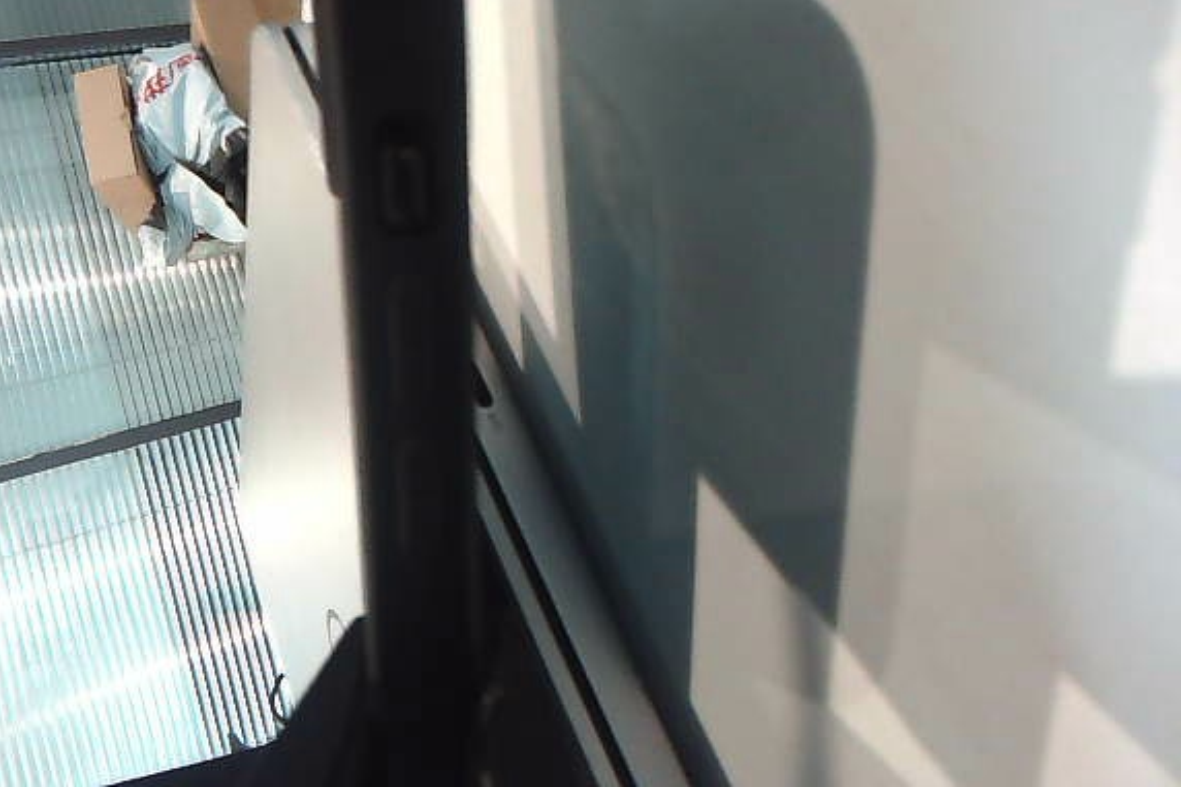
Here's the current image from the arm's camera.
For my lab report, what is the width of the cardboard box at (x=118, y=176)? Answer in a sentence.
Measured across, the cardboard box at (x=118, y=176) comes to 0.3 feet.
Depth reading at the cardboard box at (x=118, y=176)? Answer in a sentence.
The cardboard box at (x=118, y=176) sits 6.2 feet from the camera.
